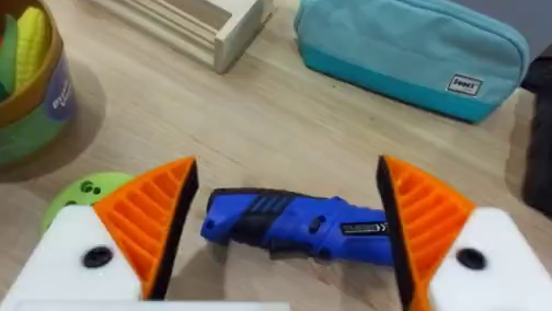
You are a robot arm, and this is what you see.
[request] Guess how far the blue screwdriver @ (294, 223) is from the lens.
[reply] 31.5 centimetres
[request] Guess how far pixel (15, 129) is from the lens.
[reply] 28.2 centimetres
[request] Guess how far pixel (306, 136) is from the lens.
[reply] 39.6 centimetres
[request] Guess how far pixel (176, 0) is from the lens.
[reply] 39.9 centimetres
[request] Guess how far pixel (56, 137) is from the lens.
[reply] 33.9 centimetres
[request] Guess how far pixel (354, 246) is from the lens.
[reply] 31.2 centimetres
